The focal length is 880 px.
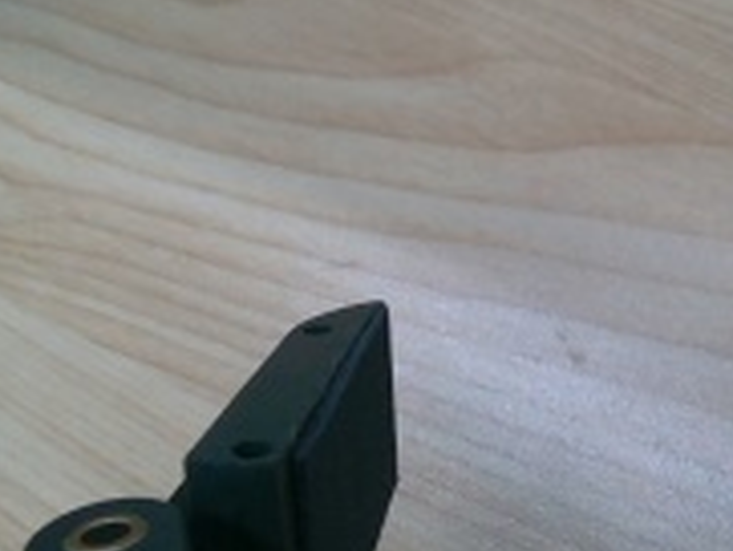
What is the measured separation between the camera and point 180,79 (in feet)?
0.604

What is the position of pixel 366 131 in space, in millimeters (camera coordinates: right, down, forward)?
(1, -26, 166)

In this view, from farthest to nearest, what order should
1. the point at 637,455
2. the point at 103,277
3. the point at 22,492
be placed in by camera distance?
the point at 103,277
the point at 22,492
the point at 637,455

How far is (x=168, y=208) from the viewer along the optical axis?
0.165 m

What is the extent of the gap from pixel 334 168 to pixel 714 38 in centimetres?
7.5

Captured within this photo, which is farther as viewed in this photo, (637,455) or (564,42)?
(564,42)

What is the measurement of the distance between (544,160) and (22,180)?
0.094 metres

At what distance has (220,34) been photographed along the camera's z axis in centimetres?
19.0

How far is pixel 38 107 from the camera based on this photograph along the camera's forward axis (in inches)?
7.38

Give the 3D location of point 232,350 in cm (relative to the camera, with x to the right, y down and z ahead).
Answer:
(-2.0, 1.2, 14.4)

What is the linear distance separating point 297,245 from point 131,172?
3.8 centimetres

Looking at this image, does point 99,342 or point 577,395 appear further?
point 99,342

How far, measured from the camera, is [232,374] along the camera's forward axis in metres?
0.141

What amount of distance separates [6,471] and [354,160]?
0.241 feet

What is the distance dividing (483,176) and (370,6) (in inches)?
2.08

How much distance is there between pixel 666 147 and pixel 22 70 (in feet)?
0.419

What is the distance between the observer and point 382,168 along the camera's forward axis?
160 millimetres

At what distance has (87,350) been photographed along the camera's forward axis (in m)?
0.150

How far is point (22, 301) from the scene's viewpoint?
15.9cm

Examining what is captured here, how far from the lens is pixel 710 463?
0.375 feet

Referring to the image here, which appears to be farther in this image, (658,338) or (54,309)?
(54,309)

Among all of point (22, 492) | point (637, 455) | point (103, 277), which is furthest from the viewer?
point (103, 277)

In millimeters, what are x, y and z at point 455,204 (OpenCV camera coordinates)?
(16, -12, 151)
